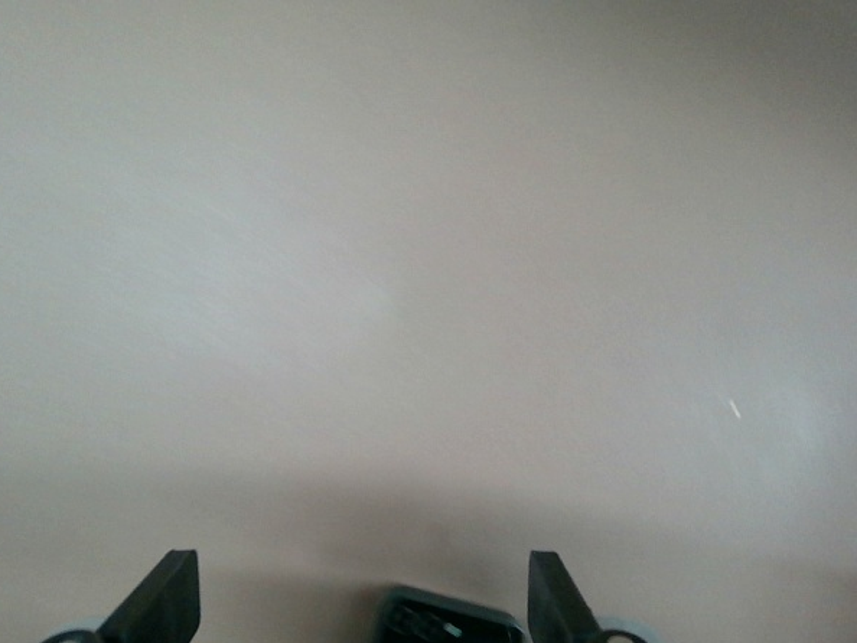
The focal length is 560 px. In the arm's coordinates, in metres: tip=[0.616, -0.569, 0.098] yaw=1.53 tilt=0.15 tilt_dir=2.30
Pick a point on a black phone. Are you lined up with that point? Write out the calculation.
Black phone: at (434, 642)
Where the gripper would land: (354, 483)
Gap right in the image ≈ 0.035 m
Gap up in the image ≈ -0.071 m
Image right, in the arm's axes = (cos(yaw), sin(yaw)) = (cos(1.53), sin(1.53)) = (0.041, 0.999)
Image up, in the arm's axes = (-sin(yaw), cos(yaw)) = (-0.999, 0.041)
Move = gap right * image right + gap up * image up = 0.035 * (0.041, 0.999) + (-0.071) * (-0.999, 0.041) = (0.072, 0.032) m
Target = tip + move = (0.616, -0.569) + (0.072, 0.032) = (0.688, -0.537) m
Distance to move = sqrt(0.072^2 + 0.032^2) = 0.079 m
Lined up (within 0.02 m)? 0.079 >= 0.02, so no
